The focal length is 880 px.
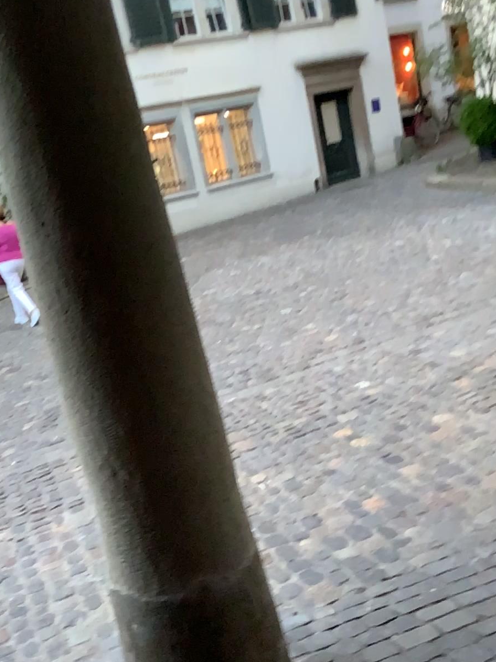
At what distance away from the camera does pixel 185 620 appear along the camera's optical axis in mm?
2147

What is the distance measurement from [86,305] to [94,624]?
1511mm

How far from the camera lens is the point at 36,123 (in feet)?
6.41

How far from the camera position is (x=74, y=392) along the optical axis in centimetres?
210

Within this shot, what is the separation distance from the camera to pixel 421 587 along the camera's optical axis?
2.72 meters

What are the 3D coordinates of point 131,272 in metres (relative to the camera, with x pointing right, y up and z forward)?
(-0.27, 0.13, 2.01)

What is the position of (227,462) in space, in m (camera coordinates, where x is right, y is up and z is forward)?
(-0.05, -0.33, 2.20)

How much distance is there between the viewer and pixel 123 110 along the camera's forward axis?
204cm

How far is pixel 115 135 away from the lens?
201 cm

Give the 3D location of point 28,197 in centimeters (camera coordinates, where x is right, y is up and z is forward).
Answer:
(-50, 30, 199)

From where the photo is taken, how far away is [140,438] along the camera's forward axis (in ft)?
6.79

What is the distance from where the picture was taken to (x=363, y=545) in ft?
10.2

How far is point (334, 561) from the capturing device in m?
3.02
